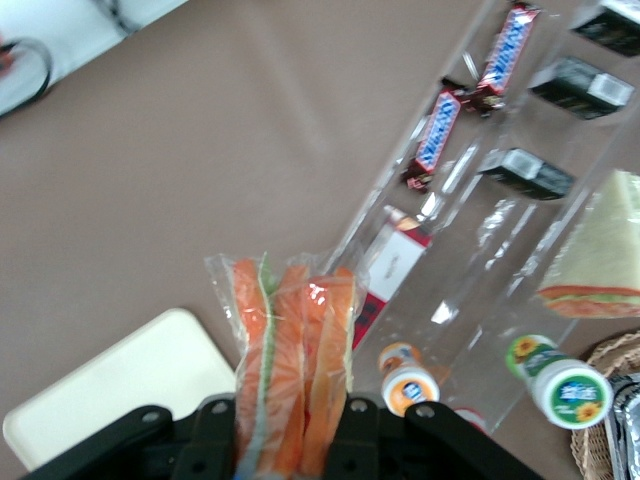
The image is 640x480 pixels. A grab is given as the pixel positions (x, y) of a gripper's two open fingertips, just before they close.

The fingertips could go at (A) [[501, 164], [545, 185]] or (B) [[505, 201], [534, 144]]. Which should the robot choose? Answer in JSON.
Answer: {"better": "B", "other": "too_narrow"}

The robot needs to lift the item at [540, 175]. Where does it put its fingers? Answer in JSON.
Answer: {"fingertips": [[511, 197], [536, 153]]}

